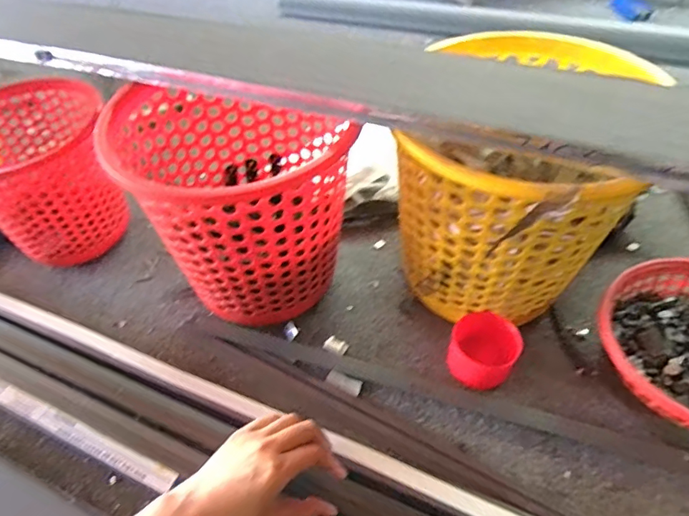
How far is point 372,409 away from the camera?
1.713 ft

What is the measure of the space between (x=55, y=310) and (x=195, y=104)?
0.333 m

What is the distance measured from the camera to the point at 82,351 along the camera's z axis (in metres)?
0.546

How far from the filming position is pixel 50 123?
0.681m

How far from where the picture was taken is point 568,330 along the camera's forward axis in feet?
1.889

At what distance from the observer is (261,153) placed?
634mm

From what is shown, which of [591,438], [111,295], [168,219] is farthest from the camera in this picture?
[111,295]

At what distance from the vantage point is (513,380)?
539 millimetres

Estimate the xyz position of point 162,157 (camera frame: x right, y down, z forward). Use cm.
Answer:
(-21.1, -11.6, 55.0)

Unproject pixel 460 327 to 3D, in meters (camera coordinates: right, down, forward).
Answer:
(0.121, 0.073, 0.527)

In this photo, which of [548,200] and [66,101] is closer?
[548,200]

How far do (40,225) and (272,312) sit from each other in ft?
1.092

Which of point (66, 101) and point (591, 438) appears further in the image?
point (66, 101)

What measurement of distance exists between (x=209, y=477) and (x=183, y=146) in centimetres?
37.4

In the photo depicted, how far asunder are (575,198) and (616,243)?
0.366 metres

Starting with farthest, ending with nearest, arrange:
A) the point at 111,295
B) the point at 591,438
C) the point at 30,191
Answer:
the point at 111,295 > the point at 30,191 > the point at 591,438

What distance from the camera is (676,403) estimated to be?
47.9 cm

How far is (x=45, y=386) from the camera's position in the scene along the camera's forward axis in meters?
0.534

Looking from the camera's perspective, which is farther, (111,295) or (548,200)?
(111,295)

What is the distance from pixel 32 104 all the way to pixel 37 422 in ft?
1.423

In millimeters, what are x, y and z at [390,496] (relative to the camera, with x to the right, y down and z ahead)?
(40, 214, 444)

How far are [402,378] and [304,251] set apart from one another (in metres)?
0.180

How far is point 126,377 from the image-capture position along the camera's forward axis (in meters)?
0.534
